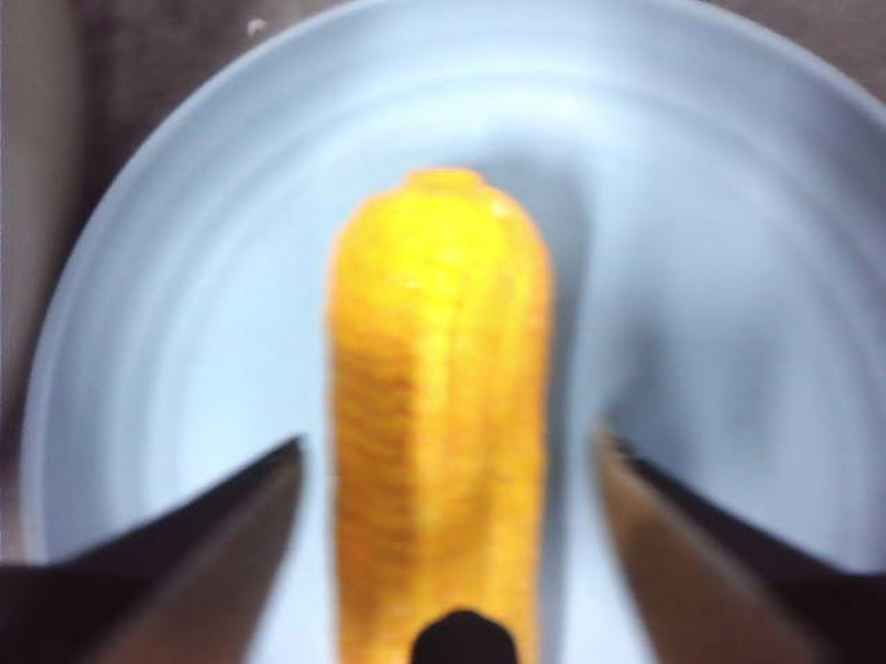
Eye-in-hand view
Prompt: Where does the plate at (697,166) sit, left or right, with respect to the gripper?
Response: Right

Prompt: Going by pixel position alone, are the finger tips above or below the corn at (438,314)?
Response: Below

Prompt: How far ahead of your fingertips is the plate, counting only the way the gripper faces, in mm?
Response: 21 mm

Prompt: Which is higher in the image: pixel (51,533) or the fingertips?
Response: The fingertips

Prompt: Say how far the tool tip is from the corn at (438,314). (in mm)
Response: 38 mm

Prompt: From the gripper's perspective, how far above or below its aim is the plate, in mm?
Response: Up by 57 mm

